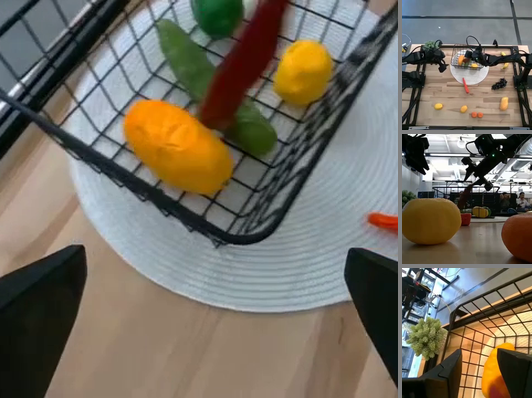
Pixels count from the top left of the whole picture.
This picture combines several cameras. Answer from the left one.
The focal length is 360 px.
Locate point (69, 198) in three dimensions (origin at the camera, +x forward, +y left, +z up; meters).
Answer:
(0.320, 0.117, 0.000)

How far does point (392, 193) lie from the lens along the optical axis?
31.5cm

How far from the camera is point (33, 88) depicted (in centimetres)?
35.4

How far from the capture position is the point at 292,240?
30.1 cm

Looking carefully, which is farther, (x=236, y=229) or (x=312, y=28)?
(x=312, y=28)

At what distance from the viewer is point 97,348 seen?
0.272m

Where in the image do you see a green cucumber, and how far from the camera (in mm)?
(187, 61), 332 mm

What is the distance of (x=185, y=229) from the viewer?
1.003 ft

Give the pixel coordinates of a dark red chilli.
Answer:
(239,61)

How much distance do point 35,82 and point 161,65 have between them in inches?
4.99

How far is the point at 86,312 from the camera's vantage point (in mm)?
283

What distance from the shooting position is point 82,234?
0.307 metres

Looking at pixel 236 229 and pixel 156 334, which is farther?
pixel 236 229

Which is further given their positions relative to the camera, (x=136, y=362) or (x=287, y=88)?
(x=287, y=88)

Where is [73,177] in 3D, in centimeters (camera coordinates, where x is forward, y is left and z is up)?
(32.8, 11.6, 2.0)

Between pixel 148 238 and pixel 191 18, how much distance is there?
25.2 cm

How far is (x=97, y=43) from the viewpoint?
38.7 cm

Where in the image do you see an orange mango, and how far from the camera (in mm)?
[179,146], 278 mm

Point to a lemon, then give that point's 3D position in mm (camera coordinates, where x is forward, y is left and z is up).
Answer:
(303, 69), at (316, -91, 113)

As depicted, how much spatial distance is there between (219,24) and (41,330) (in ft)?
1.151

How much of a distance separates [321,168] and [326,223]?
51mm
